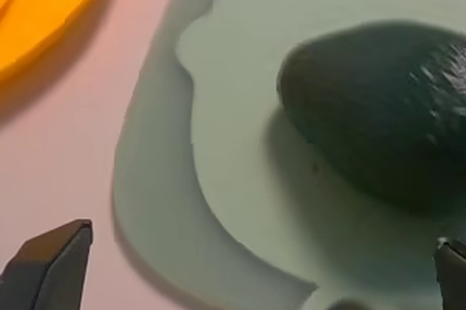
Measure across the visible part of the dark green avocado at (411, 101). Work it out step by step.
Physical size: about 5.1 cm
Opposite edges: (374, 195), (440, 30)
Size in pixels = sqrt((440 - 374)^2 + (195 - 30)^2) = 178 px
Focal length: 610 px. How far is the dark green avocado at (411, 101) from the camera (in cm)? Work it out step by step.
Distance = focal length * physical size / size in pixels = 610 * 5.1 / 178 = 17.5 cm
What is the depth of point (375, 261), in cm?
20.0
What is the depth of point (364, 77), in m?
0.177
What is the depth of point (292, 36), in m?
0.252
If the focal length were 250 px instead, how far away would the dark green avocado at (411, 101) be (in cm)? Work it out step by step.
Distance = focal length * physical size / size in pixels = 250 * 5.1 / 178 = 7.2 cm
